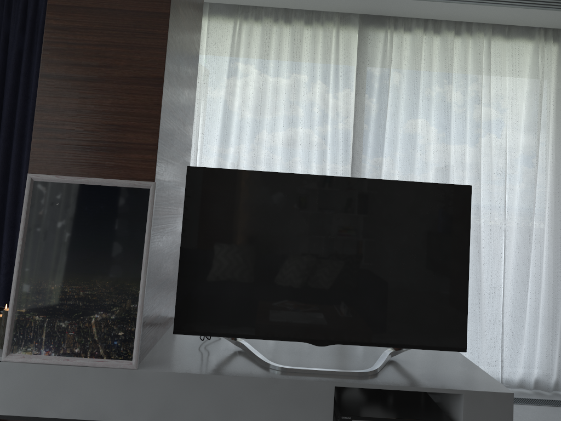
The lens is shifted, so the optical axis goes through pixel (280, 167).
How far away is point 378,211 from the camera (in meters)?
2.07

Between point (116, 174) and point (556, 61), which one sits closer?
point (116, 174)

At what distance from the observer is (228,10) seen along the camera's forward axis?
3540 millimetres

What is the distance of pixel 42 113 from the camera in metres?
1.92

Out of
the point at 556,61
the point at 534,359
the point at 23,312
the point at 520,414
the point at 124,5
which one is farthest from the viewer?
the point at 556,61

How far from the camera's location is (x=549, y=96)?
3.49m

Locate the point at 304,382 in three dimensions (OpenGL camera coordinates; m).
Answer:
(0.09, -0.80, -1.81)

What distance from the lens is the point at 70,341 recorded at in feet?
5.95

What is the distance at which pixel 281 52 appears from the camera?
11.5 ft

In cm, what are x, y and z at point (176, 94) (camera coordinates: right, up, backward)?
(-48, 33, -222)

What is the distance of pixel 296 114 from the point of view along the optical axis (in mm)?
3448

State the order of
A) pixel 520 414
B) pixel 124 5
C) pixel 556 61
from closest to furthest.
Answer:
pixel 124 5 < pixel 520 414 < pixel 556 61

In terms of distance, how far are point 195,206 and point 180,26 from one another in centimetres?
83

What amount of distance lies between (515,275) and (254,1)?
2.65 m

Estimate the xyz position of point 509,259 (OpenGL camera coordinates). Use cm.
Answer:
(161, -65, -340)

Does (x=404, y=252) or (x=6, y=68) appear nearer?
(x=404, y=252)

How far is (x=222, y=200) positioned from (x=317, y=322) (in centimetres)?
65

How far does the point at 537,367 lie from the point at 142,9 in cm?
340

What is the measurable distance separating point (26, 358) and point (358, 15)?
2963 mm

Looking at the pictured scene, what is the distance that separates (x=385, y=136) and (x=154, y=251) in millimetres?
2050

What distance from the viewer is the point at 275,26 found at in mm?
3560

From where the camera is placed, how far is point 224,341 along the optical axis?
2.25 metres

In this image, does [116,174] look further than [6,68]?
No
